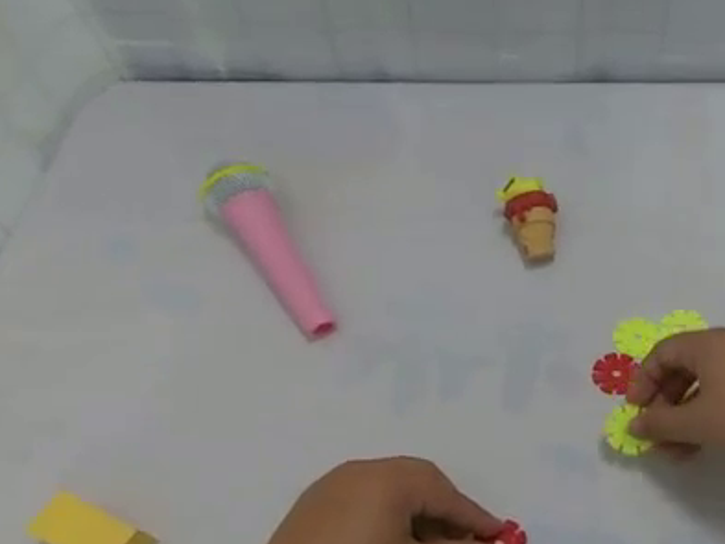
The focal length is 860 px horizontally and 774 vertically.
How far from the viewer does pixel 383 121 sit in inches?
29.33

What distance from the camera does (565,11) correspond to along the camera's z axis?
2.145ft

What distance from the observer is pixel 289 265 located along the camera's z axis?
64.0 cm

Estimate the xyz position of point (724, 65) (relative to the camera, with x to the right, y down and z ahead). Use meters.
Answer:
(0.303, -0.194, 0.672)

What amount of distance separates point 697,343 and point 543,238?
0.175m

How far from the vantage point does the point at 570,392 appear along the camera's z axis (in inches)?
21.85

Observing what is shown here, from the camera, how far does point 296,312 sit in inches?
24.69

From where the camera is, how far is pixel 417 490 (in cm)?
48.0

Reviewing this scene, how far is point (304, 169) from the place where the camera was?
723mm

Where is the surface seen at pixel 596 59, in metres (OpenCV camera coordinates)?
(0.194, -0.200, 0.694)

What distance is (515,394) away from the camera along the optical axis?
1.844 feet

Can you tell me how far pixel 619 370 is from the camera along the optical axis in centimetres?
55.6

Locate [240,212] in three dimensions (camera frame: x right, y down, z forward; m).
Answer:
(-0.085, -0.049, 0.666)
